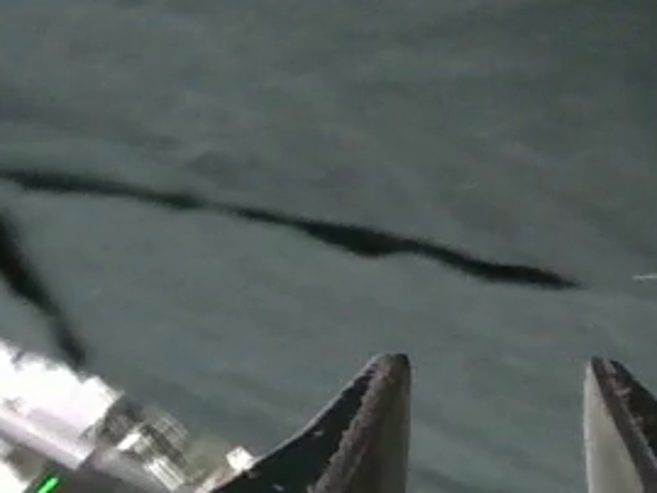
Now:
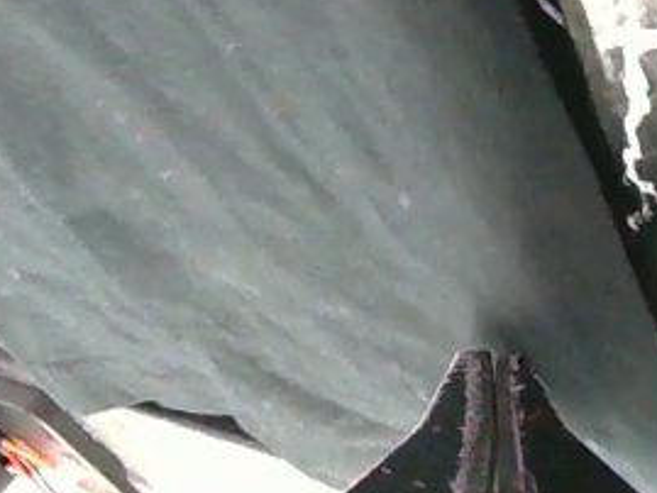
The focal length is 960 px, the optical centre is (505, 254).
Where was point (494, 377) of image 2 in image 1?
on the gripper
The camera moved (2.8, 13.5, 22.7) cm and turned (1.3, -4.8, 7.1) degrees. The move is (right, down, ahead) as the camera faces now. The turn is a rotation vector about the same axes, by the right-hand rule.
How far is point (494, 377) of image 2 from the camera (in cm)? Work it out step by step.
In image 1: it moves with the camera, so can't triangulate
Depth by eye ≈ 13.7 cm
